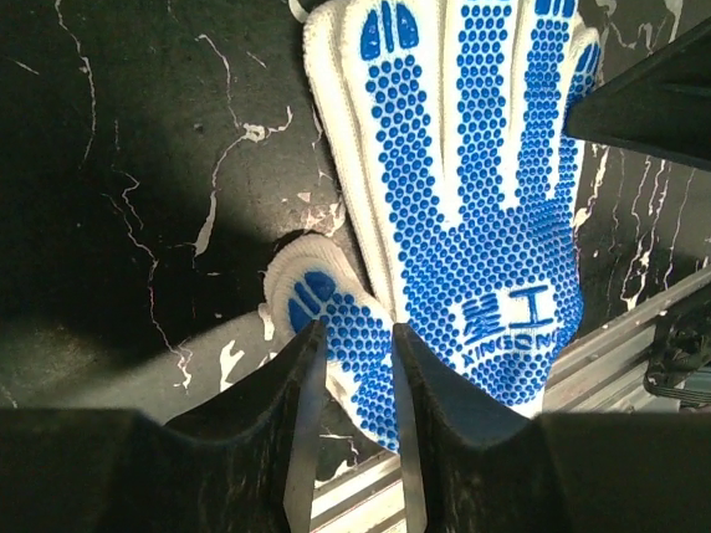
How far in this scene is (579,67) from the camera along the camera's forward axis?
0.602 feet

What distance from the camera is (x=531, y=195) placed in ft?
0.62

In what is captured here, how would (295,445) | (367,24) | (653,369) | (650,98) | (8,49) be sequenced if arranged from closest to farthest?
(295,445) < (8,49) < (367,24) < (650,98) < (653,369)

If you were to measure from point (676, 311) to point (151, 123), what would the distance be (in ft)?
1.12

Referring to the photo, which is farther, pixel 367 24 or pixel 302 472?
pixel 367 24

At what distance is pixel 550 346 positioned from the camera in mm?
202

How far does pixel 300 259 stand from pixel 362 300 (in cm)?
2.6

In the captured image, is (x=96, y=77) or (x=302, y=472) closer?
(x=302, y=472)

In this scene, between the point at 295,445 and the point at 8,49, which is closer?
the point at 295,445

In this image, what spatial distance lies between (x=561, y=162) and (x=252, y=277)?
0.13 meters

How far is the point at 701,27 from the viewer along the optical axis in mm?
154

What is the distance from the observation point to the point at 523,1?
160 millimetres

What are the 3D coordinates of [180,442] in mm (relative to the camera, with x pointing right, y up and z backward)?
(-15, -15, -41)

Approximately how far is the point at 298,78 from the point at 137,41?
1.70 inches

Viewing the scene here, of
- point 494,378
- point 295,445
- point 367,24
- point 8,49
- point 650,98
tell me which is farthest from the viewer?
point 494,378

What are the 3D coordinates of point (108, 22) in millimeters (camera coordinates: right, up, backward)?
(-57, 57, -113)

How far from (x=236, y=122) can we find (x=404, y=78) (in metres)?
0.05

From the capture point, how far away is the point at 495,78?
0.531 feet

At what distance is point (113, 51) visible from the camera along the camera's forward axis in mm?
116

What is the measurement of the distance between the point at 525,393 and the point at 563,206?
0.08 m

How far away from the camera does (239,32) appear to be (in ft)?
0.42

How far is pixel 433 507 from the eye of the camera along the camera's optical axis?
0.205ft

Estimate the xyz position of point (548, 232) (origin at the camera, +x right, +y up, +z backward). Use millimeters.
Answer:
(79, 14, -197)
